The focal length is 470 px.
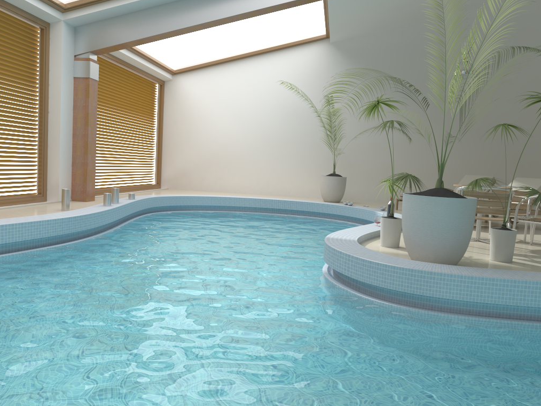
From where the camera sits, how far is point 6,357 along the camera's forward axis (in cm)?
253

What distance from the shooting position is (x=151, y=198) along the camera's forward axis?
9.35 metres

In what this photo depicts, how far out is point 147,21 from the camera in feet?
26.6

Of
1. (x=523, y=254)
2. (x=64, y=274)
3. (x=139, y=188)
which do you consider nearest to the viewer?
(x=64, y=274)

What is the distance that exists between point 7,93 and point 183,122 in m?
6.12

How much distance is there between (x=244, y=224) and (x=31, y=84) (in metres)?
4.35

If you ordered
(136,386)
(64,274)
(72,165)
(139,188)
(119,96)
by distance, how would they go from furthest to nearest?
(139,188), (119,96), (72,165), (64,274), (136,386)

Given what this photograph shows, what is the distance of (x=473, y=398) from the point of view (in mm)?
2364

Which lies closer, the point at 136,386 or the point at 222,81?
the point at 136,386

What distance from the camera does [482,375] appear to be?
2.64 meters

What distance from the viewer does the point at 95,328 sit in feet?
9.92

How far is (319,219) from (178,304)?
6.75 metres

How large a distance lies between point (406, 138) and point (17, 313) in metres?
10.9

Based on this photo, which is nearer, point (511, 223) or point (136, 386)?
point (136, 386)

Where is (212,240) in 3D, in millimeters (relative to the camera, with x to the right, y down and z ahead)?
(-817, 528, 6644)

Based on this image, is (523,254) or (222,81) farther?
(222,81)

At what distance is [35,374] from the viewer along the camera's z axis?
2357mm

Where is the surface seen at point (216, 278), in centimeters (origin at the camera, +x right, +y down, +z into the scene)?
(-52, 72, 452)

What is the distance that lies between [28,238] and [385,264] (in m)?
3.85

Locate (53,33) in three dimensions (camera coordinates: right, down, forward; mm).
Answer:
(-3644, -2850, 7955)

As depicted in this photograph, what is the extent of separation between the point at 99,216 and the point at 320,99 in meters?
7.77

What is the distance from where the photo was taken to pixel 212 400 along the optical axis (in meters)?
2.20

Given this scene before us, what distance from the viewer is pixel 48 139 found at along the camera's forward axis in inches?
319
